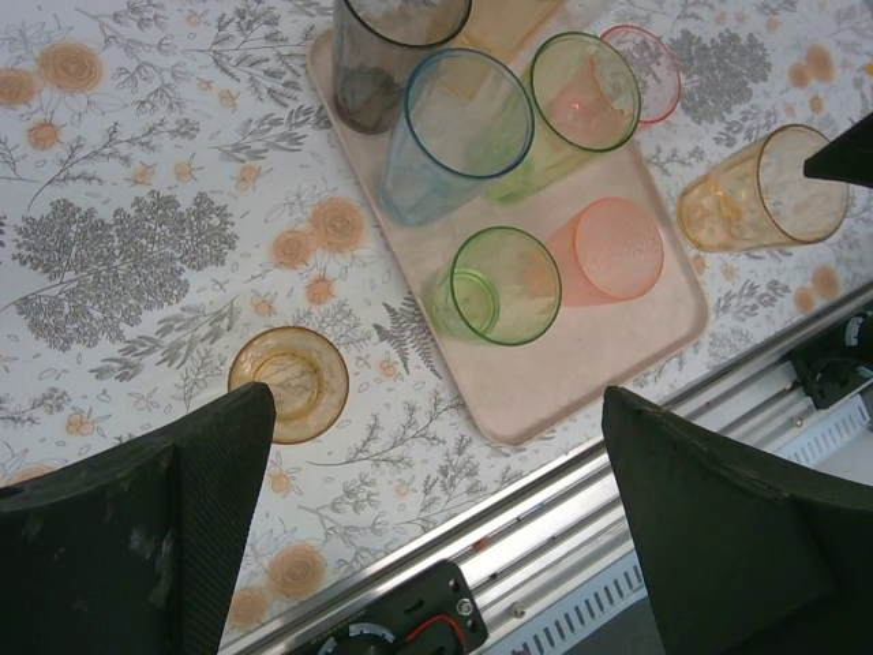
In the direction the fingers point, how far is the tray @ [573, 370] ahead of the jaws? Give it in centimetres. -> 19.8 cm
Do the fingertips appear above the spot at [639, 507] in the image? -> Yes
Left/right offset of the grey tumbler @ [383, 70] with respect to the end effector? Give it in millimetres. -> Left 35 mm
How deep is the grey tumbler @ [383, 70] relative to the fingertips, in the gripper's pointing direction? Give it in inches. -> 10.4 in
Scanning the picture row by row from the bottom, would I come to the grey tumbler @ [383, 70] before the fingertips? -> No
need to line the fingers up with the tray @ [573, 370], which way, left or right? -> Right
